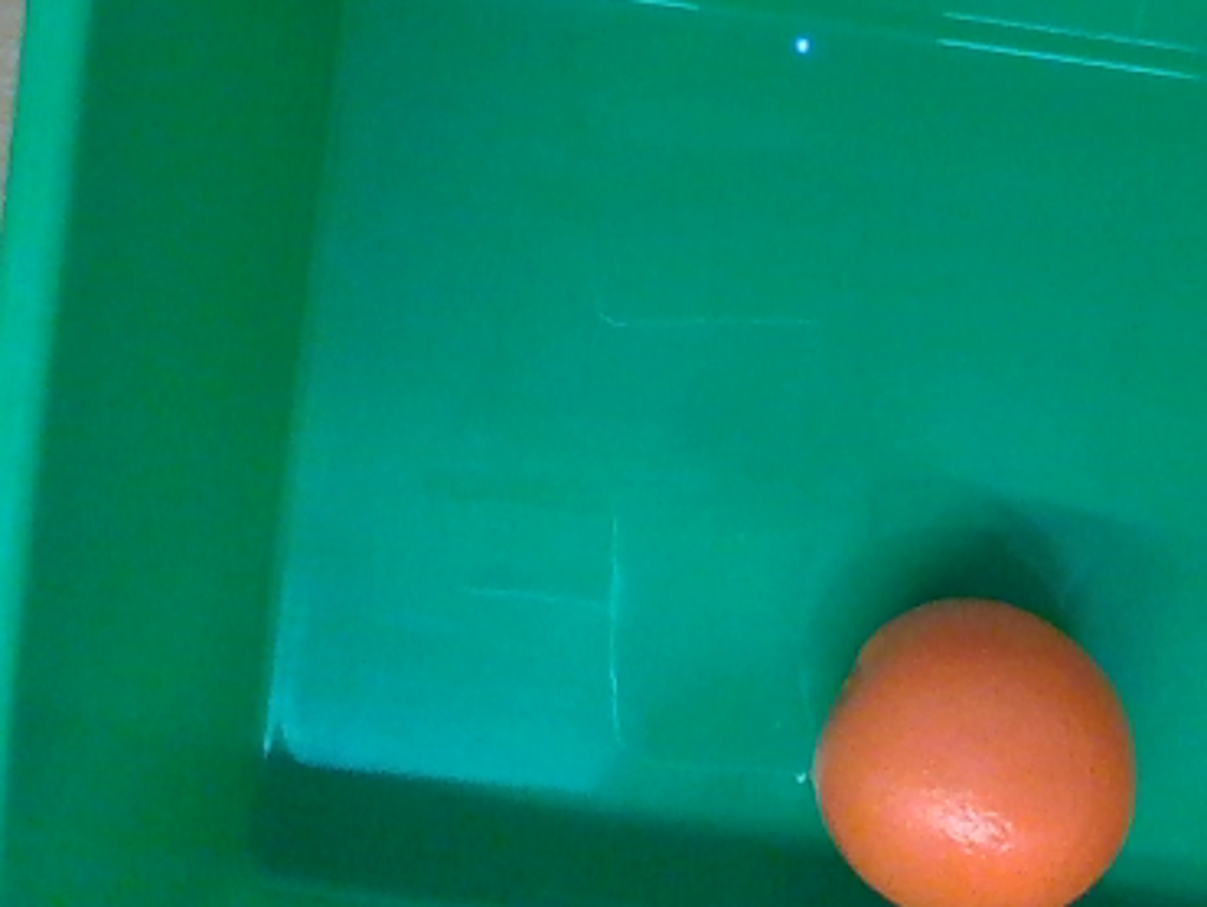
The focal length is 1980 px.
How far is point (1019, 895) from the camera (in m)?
0.425
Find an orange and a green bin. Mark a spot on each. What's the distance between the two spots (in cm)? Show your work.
Orange: pixel (977, 761), depth ~ 42.3 cm
Green bin: pixel (168, 292), depth ~ 39.2 cm
Gap across the image ~ 19.1 cm
Depth gap = 42.3 - 39.2 = 3.1 cm
Distance = sqrt(gap across the image**2 + depth gap**2) = sqrt(19.1**2 + 3.1**2) = 19.3 cm
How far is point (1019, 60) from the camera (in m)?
0.469
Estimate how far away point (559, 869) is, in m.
0.495
